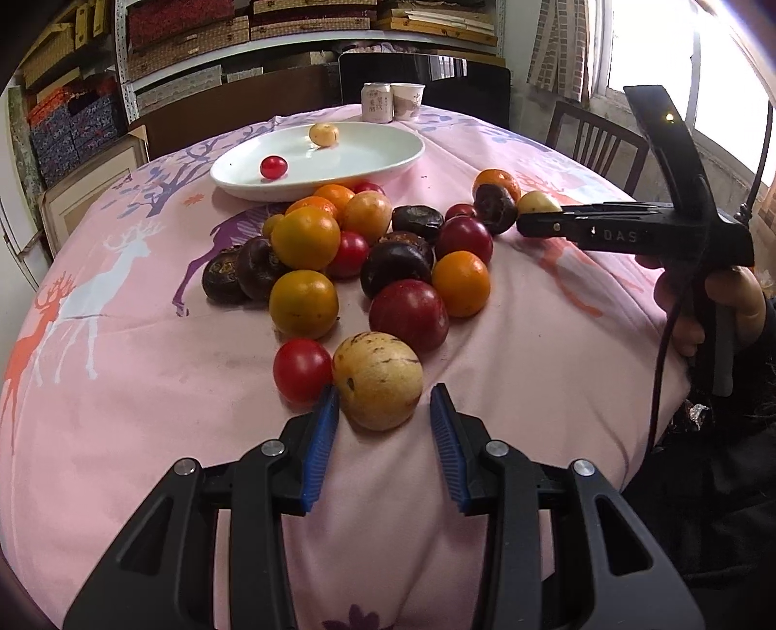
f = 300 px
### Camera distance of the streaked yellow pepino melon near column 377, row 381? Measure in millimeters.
107 millimeters

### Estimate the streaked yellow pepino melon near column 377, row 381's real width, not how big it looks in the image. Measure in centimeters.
3.3 centimeters

